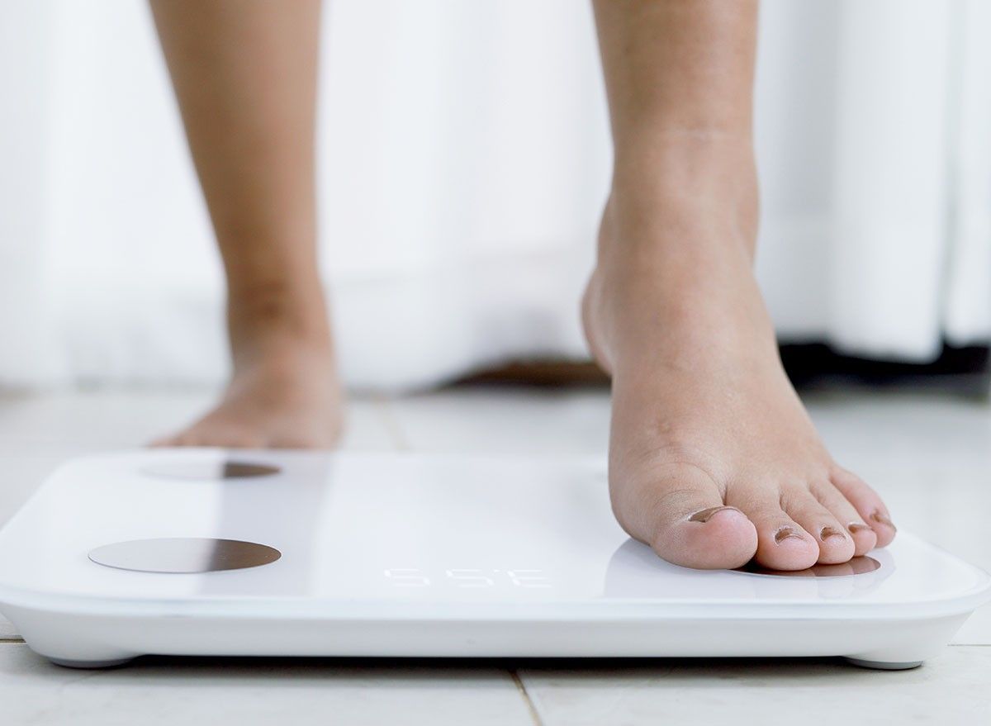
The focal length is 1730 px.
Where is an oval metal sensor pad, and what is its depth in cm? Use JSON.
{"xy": [184, 554], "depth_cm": 54.2}
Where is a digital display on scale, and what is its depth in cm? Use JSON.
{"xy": [467, 577], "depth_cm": 52.8}
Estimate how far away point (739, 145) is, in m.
0.683
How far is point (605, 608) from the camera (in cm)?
49.6
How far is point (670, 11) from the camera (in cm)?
67.3
